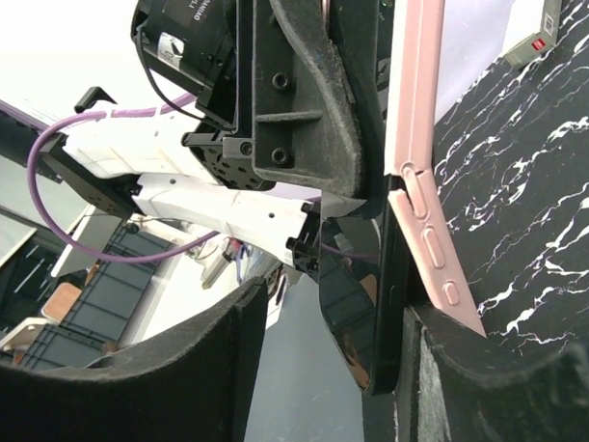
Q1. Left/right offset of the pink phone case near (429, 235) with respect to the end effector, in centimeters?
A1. 2.8 cm to the right

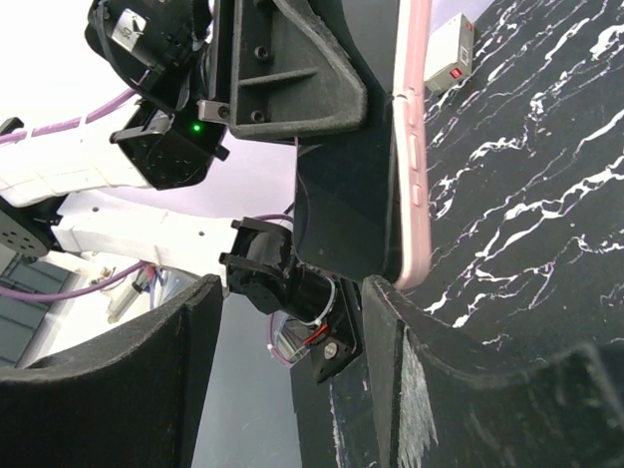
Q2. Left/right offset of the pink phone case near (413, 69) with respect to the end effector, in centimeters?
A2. 4.1 cm to the right

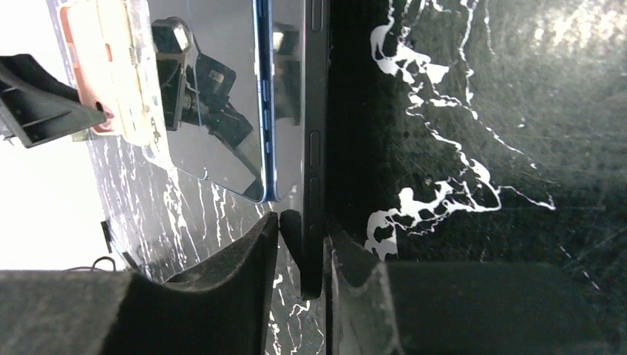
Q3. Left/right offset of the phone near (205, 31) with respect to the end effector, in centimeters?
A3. 5.3 cm to the left

